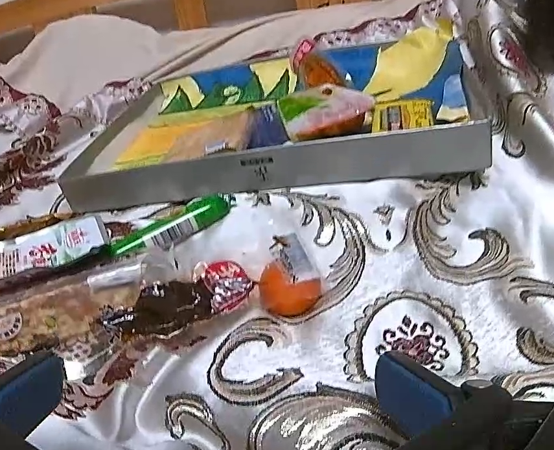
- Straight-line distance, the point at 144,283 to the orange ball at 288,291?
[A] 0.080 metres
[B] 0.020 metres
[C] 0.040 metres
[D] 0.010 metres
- A
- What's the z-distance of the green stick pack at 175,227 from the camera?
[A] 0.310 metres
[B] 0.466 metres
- A
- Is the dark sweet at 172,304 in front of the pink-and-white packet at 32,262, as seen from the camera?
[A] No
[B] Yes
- B
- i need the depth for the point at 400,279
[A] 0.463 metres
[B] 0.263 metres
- B
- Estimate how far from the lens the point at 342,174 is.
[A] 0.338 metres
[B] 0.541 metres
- A
